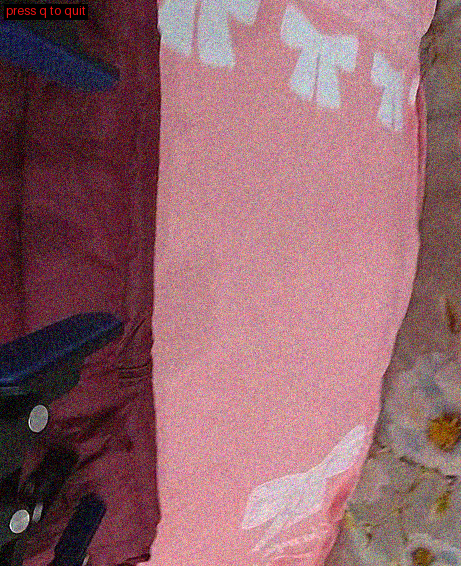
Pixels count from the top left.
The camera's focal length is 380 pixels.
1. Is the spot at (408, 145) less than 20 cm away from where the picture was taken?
No
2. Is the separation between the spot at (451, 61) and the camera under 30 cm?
No
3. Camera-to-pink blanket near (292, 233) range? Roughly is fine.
37 cm
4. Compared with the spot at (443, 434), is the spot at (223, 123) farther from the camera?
No
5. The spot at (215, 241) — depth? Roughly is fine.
31 cm
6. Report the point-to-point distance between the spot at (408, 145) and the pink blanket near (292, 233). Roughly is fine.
25 cm
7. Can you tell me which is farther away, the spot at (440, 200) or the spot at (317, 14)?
The spot at (440, 200)
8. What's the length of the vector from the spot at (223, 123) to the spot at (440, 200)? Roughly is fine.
36 cm
